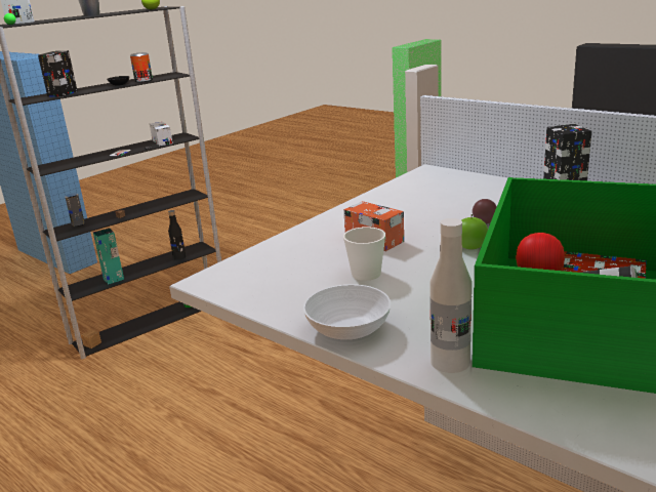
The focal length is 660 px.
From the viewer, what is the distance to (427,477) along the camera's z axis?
2.09 m

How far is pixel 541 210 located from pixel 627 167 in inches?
17.65

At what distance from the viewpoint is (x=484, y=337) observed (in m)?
0.98

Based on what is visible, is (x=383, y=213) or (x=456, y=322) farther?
(x=383, y=213)

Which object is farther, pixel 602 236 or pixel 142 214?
pixel 142 214

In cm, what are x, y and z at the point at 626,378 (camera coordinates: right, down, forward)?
(41.5, 18.4, 92.3)

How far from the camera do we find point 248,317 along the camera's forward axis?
1190mm

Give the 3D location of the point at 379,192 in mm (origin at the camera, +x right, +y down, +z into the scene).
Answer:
(137, -142, 1759)

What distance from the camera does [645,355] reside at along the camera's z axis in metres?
0.90

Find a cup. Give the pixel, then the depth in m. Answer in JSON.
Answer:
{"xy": [365, 253], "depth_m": 1.258}

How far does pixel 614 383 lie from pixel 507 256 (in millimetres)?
426

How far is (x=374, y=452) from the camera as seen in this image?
2.21 m

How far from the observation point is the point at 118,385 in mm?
2666

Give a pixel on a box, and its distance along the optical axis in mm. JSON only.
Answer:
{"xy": [377, 219], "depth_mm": 1393}

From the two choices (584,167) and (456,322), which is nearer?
(456,322)

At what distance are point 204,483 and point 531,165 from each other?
1.40m

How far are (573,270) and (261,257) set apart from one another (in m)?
0.63

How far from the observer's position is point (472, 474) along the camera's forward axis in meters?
2.09

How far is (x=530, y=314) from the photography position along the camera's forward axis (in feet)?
3.07

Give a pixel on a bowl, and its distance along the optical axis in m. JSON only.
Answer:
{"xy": [346, 311], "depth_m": 1.168}

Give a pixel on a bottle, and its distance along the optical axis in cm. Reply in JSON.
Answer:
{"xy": [450, 303], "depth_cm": 94.6}
